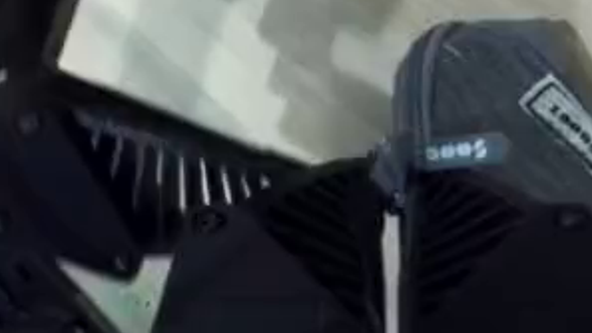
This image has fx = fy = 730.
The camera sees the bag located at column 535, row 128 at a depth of 21.5 centimeters.
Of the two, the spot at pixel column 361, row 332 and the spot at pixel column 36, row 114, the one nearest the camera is the spot at pixel column 361, row 332.
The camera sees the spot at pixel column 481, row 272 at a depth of 15.0 centimeters.
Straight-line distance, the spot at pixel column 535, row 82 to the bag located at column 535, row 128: 1.5 centimeters.
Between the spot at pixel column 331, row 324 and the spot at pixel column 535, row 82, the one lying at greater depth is the spot at pixel column 535, row 82.
